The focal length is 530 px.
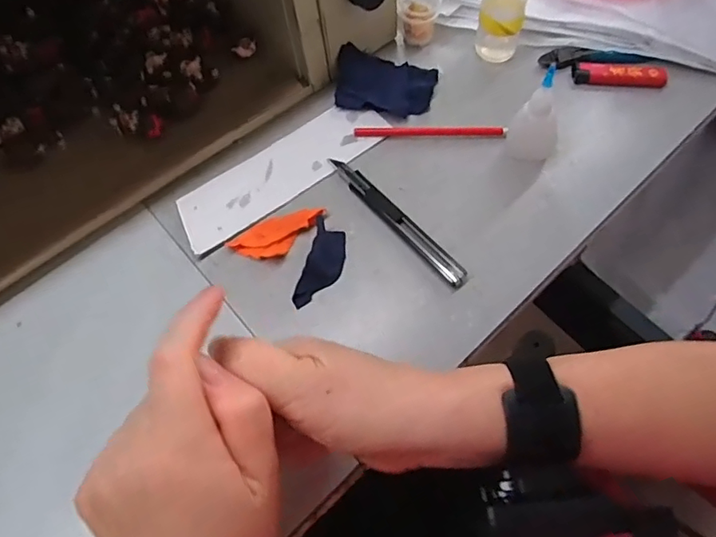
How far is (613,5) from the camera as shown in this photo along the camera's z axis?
0.466m

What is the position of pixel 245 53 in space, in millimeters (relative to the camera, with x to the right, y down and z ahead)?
(-97, -188, 459)

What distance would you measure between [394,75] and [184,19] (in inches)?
7.56

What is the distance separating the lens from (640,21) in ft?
1.501

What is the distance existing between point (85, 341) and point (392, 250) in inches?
8.59

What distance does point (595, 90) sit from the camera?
1.478 ft

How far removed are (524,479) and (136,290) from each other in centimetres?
28.6

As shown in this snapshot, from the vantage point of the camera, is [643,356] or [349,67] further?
[349,67]

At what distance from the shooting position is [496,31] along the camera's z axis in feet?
1.445

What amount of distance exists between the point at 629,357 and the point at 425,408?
0.110 meters

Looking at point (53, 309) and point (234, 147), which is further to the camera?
point (234, 147)

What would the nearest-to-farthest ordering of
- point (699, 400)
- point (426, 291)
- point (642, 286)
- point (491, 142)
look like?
point (699, 400)
point (426, 291)
point (491, 142)
point (642, 286)

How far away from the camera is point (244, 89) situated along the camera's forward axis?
46.3cm

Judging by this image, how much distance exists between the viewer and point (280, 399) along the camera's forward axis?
246mm

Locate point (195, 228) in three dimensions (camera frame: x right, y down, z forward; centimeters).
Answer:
(-12.1, -3.1, 40.8)

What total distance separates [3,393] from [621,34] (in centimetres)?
55.8

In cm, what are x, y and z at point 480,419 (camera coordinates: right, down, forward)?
(5.8, 7.1, 25.4)

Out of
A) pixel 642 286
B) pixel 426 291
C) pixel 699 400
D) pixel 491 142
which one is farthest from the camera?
pixel 642 286

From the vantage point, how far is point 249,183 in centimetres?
42.6

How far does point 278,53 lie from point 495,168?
0.715 feet

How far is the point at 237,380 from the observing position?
241mm

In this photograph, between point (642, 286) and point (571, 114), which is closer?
point (571, 114)

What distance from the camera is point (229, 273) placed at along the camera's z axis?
1.296 feet
